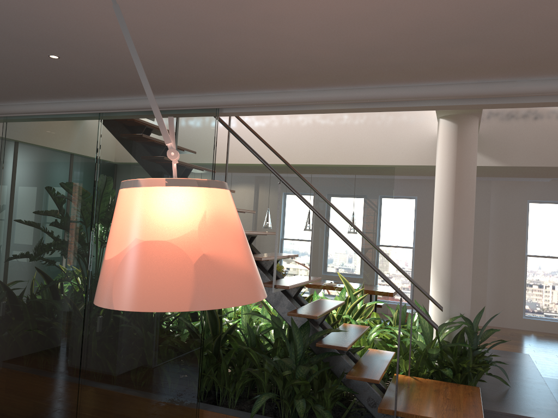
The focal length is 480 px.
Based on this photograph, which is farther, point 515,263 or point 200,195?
point 515,263

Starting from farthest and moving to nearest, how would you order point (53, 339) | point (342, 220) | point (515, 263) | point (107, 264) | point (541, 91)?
point (515, 263) → point (342, 220) → point (53, 339) → point (541, 91) → point (107, 264)

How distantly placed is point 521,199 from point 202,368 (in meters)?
7.47

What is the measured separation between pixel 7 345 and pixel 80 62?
2265mm

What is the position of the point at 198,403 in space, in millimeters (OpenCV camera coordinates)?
(-505, 1213, 3017)

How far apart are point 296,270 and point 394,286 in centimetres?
263

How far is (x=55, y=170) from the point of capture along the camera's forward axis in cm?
349

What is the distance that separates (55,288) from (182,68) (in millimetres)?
1926

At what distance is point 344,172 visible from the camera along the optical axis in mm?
5269

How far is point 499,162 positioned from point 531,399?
2.12m

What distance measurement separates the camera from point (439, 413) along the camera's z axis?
2797 mm

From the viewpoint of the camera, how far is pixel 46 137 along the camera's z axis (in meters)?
3.54

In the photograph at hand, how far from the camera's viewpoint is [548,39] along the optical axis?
74.2 inches

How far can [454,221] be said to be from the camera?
393 cm

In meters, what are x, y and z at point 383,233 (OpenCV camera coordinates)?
(1.10, 0.26, 5.08)

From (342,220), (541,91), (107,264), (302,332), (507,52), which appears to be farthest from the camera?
(342,220)

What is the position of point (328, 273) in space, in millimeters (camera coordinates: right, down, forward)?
(543, 704, 5265)

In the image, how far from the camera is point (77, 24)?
79.2 inches

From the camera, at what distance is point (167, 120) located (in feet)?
10.4

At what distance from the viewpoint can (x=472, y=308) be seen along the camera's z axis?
885cm

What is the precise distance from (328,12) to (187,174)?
1619 millimetres

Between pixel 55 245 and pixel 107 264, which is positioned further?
pixel 55 245

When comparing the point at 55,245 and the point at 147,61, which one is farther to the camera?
the point at 55,245
